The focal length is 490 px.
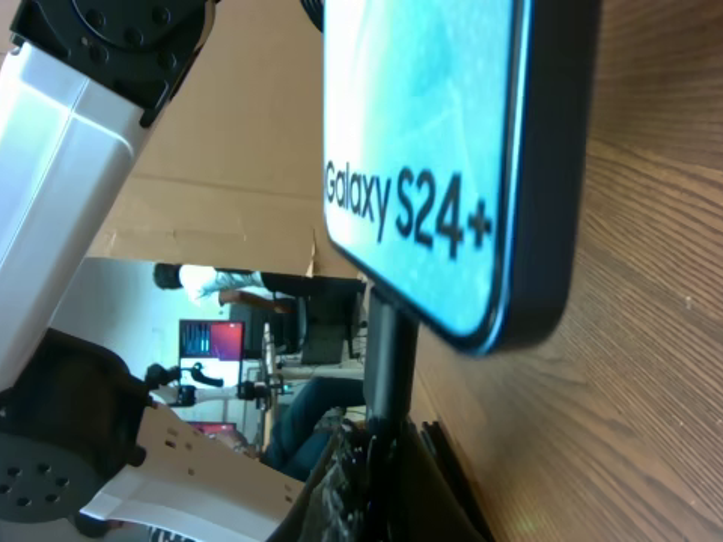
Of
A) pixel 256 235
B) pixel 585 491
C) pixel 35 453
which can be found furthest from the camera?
pixel 256 235

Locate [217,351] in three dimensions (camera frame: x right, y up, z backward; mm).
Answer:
(-776, -438, -2703)

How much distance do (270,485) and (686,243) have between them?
1.088 feet

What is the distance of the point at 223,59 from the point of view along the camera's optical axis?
74.9 cm

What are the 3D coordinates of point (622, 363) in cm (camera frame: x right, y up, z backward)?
(17.5, -6.2, -31.6)

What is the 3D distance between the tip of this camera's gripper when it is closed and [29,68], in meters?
0.215

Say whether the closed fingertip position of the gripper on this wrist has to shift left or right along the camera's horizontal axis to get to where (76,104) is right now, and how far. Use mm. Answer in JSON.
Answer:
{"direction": "left", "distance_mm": 127}

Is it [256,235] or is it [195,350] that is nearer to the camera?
[256,235]

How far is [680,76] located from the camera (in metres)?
0.287

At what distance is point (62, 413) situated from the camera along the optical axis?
0.284m

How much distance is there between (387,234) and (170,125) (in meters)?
0.779

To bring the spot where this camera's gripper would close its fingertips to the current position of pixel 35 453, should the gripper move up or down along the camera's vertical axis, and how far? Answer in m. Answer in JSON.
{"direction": "down", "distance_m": 0.064}

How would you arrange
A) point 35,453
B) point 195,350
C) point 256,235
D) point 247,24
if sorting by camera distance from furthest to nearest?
1. point 195,350
2. point 256,235
3. point 247,24
4. point 35,453

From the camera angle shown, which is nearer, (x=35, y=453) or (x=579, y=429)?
(x=35, y=453)

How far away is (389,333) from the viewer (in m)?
0.087

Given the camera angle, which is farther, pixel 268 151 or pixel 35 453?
pixel 268 151

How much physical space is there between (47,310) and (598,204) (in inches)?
13.90

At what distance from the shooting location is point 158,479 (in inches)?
12.47

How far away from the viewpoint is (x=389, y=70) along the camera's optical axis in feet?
0.226

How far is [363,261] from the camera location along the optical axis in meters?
0.083

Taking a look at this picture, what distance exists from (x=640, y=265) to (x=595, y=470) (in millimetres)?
148

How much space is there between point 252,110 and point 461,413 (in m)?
0.555

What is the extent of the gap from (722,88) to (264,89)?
65.1cm

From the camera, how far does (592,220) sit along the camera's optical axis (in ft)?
1.160

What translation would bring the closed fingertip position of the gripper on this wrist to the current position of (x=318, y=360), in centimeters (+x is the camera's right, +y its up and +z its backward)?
(-30.9, -61.3, -346.9)

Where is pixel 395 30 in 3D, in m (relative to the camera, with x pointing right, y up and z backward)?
(0.005, 0.033, -0.067)

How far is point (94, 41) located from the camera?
0.666 feet
